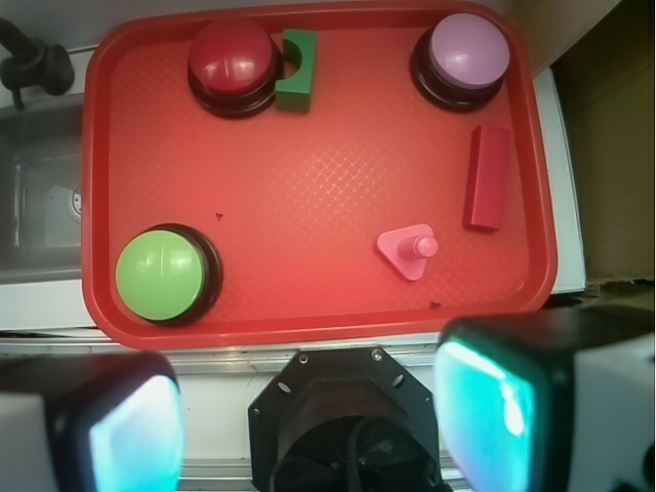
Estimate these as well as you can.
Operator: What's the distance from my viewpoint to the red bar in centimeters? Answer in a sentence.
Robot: The depth of the red bar is 28.7cm.
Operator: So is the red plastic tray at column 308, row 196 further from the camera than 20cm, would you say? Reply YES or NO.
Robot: YES
